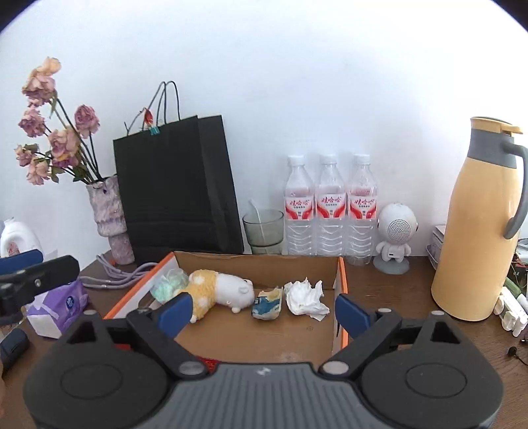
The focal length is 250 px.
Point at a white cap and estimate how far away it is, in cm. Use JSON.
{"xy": [294, 160], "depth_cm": 44.3}
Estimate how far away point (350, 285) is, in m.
0.43
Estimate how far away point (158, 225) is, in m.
0.50
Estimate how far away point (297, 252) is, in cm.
50.8
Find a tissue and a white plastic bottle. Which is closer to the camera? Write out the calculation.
Tissue: pixel (303, 298), depth ≈ 37.6 cm
White plastic bottle: pixel (299, 185), depth ≈ 45.4 cm
Depths: 37.6 < 45.4
Closer to the camera: tissue
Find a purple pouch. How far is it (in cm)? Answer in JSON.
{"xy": [66, 298], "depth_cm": 36.0}
